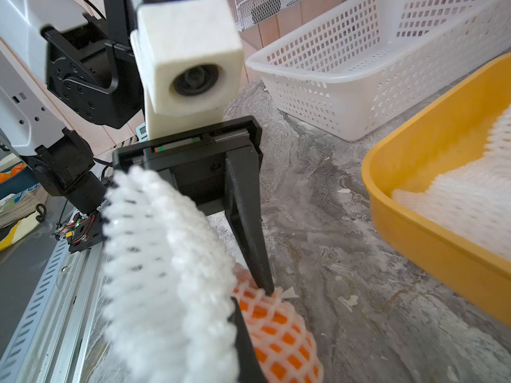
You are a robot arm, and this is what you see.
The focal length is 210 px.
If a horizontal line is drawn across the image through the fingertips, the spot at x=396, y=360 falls below it.
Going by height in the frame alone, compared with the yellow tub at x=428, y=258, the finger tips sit lower.
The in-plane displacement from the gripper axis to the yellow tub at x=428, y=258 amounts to 144 mm to the right and 21 mm down.
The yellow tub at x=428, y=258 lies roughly 155 mm from the fingertips.
